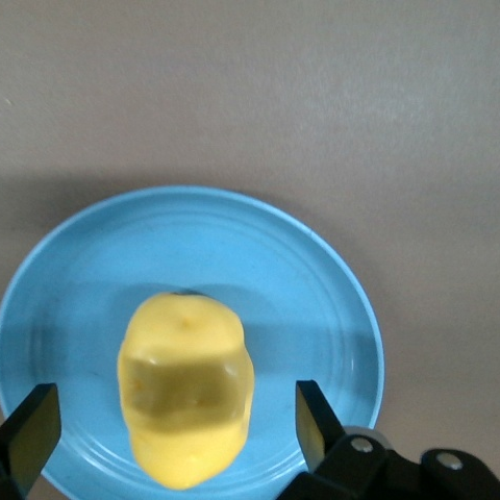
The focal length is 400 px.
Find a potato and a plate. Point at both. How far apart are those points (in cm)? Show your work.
Potato: at (185, 401), depth ≈ 17.2 cm
Plate: at (203, 234), depth ≈ 20.1 cm
Gap in the image plane ≈ 7.3 cm
Depth gap = 20.1 - 17.2 = 2.9 cm
Straight-line distance = √(gap in the image plane² + depth gap²) = √(7.3² + 2.9²) = 7.9 cm
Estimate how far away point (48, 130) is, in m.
0.203
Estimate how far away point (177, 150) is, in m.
0.201
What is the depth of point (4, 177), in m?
0.209
